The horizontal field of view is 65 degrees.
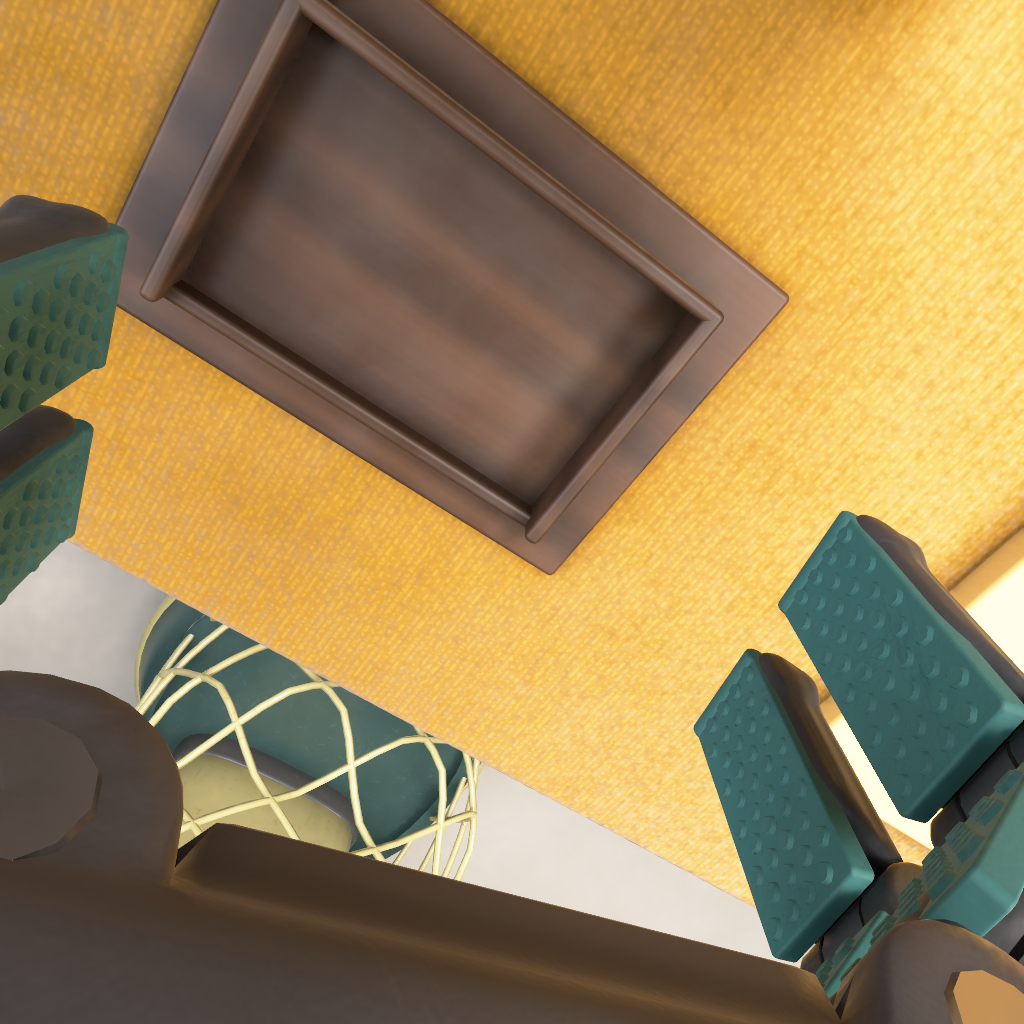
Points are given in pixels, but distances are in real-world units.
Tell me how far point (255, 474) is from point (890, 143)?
0.326m

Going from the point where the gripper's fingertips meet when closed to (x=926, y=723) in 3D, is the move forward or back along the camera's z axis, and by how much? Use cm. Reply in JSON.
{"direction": "back", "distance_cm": 3.0}

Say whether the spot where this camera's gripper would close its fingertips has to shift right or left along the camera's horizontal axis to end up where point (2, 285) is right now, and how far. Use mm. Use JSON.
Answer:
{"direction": "left", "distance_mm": 43}

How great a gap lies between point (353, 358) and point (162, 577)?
0.170 meters

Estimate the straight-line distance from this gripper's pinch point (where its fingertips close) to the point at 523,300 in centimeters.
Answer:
24.7

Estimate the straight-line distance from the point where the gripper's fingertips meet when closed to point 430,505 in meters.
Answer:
0.285

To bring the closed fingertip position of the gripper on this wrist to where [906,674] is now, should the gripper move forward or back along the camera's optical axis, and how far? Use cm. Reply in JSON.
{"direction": "back", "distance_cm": 2.4}

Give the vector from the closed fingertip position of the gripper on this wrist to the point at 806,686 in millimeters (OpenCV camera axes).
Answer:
(59, 29, 7)

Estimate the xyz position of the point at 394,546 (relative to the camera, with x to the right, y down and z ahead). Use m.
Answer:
(-0.062, 0.018, 0.423)

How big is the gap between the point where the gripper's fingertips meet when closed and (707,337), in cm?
24.0

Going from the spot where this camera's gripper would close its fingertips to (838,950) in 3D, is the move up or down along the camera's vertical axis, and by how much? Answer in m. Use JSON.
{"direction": "down", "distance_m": 0.051}

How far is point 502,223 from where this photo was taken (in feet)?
1.121

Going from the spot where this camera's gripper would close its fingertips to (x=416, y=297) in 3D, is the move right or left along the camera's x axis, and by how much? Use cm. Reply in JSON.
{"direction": "left", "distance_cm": 3.4}

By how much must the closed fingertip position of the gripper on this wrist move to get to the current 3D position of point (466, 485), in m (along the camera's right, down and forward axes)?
(-0.013, -0.014, 0.254)

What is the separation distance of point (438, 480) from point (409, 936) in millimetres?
361

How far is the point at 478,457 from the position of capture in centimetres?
39.1

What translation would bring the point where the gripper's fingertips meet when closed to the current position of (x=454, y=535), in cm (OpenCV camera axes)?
(-2.2, 1.1, 29.1)

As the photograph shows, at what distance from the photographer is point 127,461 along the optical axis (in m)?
0.402

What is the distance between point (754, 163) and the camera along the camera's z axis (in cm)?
33.8

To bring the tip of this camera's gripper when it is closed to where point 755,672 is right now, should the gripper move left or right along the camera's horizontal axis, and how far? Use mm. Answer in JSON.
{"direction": "right", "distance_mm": 50}
